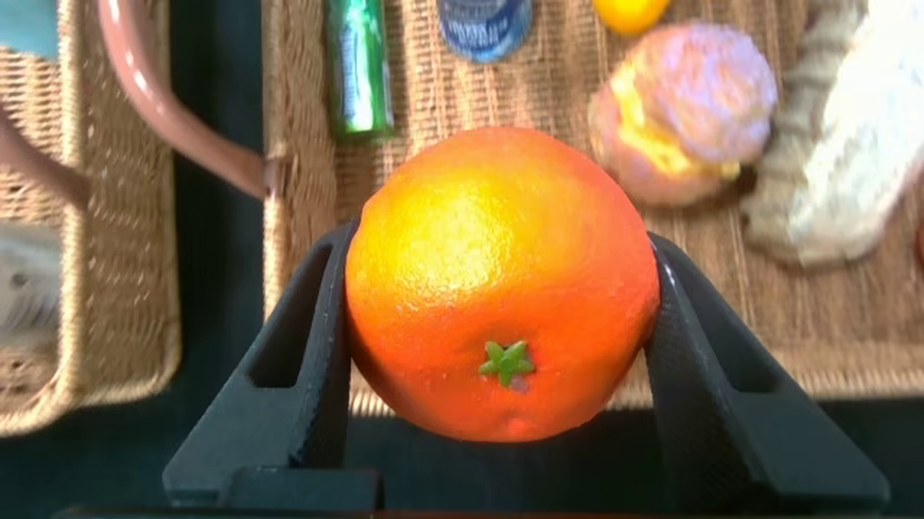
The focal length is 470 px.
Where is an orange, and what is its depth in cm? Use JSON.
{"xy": [501, 271], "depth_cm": 8.6}
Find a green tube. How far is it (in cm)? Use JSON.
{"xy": [357, 52], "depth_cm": 23.6}
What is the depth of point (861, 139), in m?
0.181
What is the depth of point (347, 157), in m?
0.251
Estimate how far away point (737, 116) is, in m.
0.185
